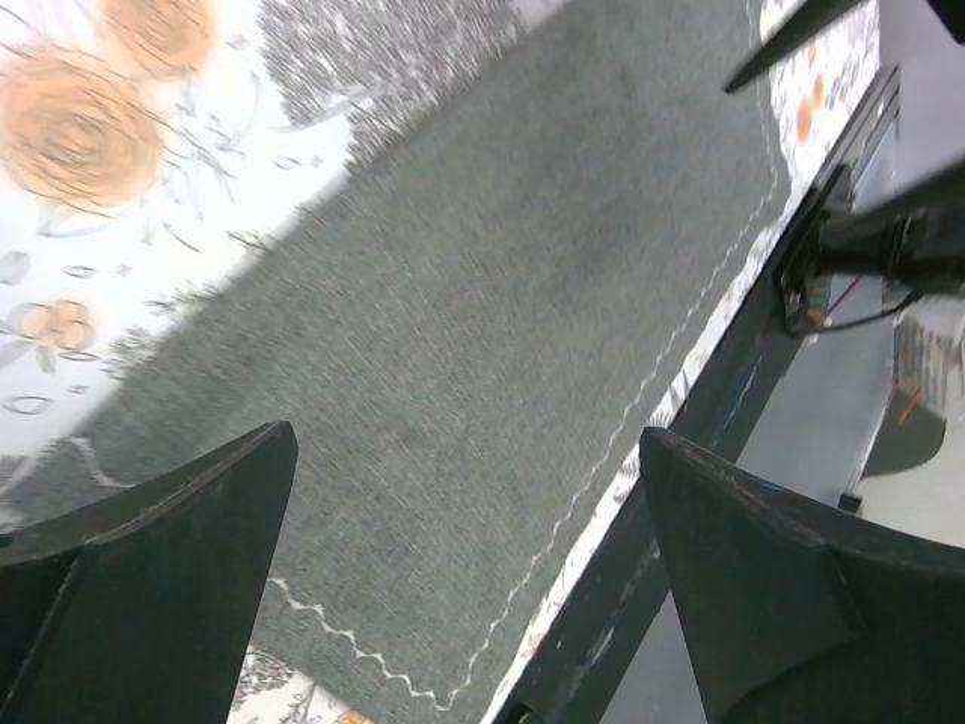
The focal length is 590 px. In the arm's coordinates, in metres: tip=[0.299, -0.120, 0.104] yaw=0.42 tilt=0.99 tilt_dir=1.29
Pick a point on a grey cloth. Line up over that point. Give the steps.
Grey cloth: at (454, 331)
Spot straight below the gripper: (294, 384)
Offset right in the picture ≈ 0.077 m
Offset up in the picture ≈ 0.014 m
Picture right, in the arm's axes = (cos(yaw), sin(yaw)) = (cos(0.42), sin(0.42)) = (0.913, 0.408)
Picture up, in the arm's axes = (-sin(yaw), cos(yaw)) = (-0.408, 0.913)
Move = offset right × picture right + offset up × picture up = 0.077 × (0.913, 0.408) + 0.014 × (-0.408, 0.913) = (0.065, 0.044) m
New position = tip + move = (0.299, -0.120) + (0.065, 0.044) = (0.364, -0.076) m
Distance to move = √(0.065² + 0.044²) = 0.078 m
Lined up to begin with (within 0.02 m)? 0.078 ≥ 0.02, so no
